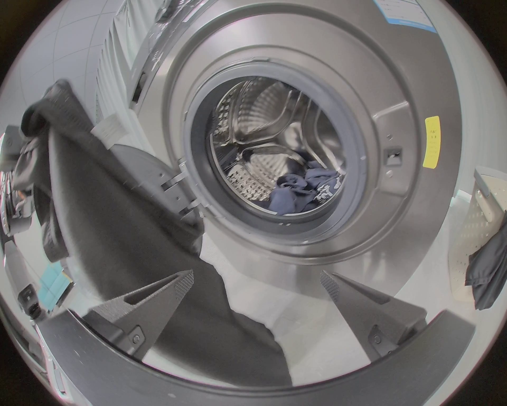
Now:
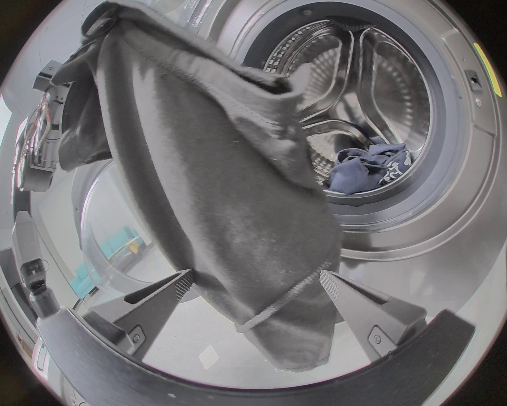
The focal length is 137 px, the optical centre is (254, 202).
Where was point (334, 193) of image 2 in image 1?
[271, 212]
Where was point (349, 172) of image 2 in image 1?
[282, 197]
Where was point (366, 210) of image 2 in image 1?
[287, 231]
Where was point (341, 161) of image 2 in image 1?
[279, 185]
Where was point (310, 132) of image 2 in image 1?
[259, 151]
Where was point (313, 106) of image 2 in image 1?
[264, 129]
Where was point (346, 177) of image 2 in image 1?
[279, 201]
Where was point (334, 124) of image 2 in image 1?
[279, 148]
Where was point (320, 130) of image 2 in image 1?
[267, 152]
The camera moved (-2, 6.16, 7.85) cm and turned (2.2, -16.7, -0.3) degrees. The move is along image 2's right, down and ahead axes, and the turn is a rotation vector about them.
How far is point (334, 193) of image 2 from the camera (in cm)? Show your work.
In image 1: (271, 212)
Lens distortion: too large to triangulate
Depth: about 25.7 cm
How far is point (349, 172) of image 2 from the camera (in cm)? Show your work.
In image 1: (282, 197)
Lens distortion: too large to triangulate
Depth: about 23.9 cm
